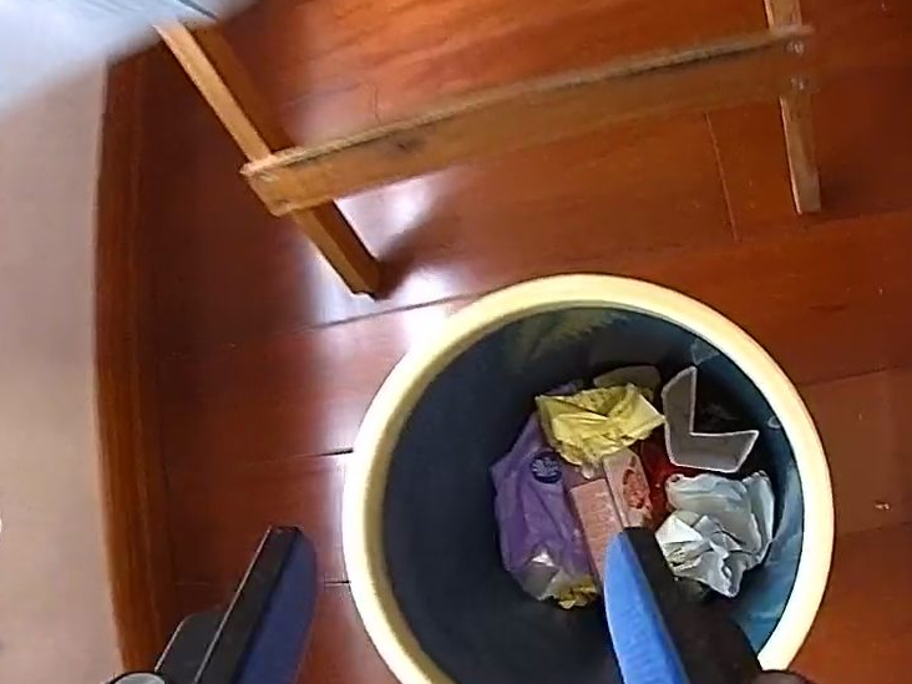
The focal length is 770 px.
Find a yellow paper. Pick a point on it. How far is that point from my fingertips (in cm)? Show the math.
Where the fingertips would meet: at (470, 548), depth ≈ 12.9 cm
Yellow paper: at (591, 424), depth ≈ 49.1 cm
Ahead = object depth - fingertip depth = 49.1 - 12.9 = 36.2 cm
Right of the fingertips ≈ 8.1 cm
Down from the fingertips ≈ 2.0 cm
Total distance = √(ahead² + right² + down²) = √(36.2² + 8.1² + 2.0²) = 37.1 cm
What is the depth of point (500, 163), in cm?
67.7
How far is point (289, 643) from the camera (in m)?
0.104
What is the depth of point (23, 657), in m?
0.563
